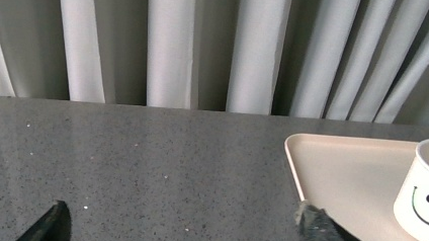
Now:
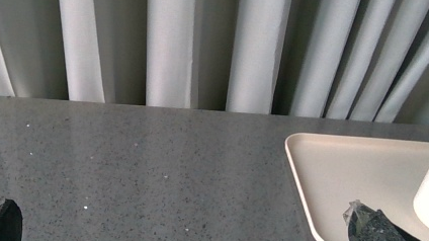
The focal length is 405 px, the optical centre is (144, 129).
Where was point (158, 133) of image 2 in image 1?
[158, 133]
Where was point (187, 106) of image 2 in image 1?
[187, 107]
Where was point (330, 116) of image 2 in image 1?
[330, 117]
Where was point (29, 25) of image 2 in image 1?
[30, 26]
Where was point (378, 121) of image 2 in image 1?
[378, 121]
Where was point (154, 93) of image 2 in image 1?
[154, 94]
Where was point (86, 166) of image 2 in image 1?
[86, 166]
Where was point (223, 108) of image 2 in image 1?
[223, 109]
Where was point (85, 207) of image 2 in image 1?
[85, 207]
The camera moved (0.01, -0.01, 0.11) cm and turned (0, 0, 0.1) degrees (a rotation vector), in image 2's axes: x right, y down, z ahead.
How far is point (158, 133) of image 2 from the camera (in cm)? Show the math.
Match in image 1: (158, 133)
Lens distortion: small
Without the rotation = (158, 133) rotated by (0, 0, -0.1) degrees = (158, 133)
Parallax in x = 158 - 158 = 0 px, too small to triangulate
Depth by eye ≈ 59.9 cm
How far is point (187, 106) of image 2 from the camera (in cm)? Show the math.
Match in image 1: (187, 107)
Lens distortion: small
Without the rotation = (187, 107) rotated by (0, 0, -0.1) degrees = (187, 107)
Parallax in y = 107 - 106 = 1 px, too small to triangulate
Depth by eye ≈ 66.6 cm
